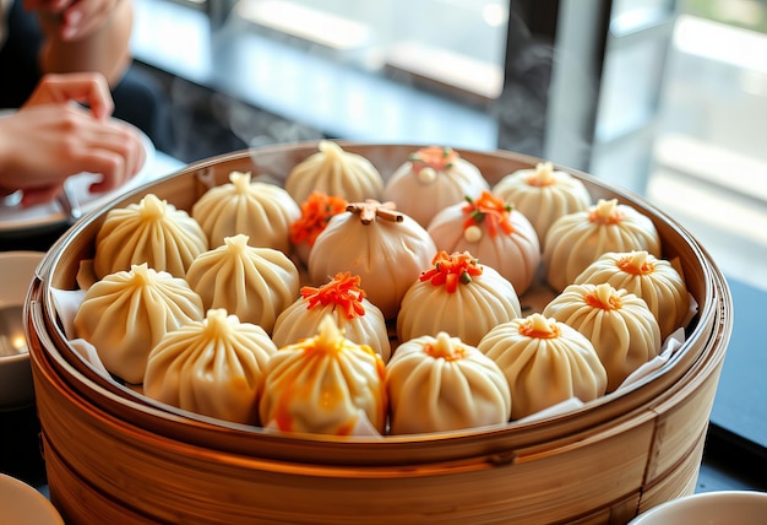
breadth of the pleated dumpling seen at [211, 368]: 5.7cm
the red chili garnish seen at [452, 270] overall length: 2.8cm
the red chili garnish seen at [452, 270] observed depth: 64.4cm
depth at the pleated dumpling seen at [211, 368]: 58.4cm
